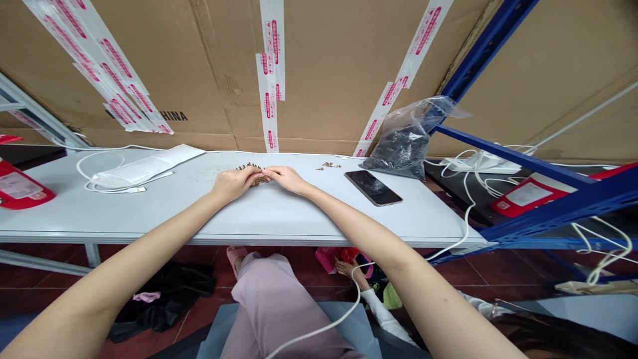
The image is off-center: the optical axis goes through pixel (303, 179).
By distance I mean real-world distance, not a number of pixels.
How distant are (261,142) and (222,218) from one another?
14.19 inches

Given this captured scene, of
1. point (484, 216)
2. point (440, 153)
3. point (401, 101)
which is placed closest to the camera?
point (484, 216)

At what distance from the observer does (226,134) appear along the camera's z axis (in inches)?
20.72

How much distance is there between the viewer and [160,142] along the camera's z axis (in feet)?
1.715

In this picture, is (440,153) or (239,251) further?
(239,251)

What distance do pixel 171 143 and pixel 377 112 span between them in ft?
2.221

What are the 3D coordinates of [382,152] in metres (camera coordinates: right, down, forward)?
(0.231, -0.105, 0.458)

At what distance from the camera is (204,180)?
0.417 metres

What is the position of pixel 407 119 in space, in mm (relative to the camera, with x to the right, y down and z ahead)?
(270, -203, 404)

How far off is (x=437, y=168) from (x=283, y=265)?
0.648 metres

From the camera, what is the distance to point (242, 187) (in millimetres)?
313

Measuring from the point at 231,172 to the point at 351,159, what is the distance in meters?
0.396

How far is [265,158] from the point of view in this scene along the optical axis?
525 millimetres

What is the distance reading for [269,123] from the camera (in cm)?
48.5

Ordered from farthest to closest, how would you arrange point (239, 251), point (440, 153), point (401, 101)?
point (239, 251) → point (440, 153) → point (401, 101)

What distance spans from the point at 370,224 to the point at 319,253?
2.532 ft

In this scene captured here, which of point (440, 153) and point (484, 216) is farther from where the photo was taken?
point (440, 153)

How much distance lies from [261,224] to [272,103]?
42.1cm

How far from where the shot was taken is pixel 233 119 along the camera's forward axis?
0.481m

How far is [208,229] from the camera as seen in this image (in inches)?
11.08

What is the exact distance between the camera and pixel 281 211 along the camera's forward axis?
321mm

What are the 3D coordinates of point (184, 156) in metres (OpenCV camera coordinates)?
(-0.379, -0.095, 0.496)

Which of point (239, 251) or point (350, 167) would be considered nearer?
point (350, 167)
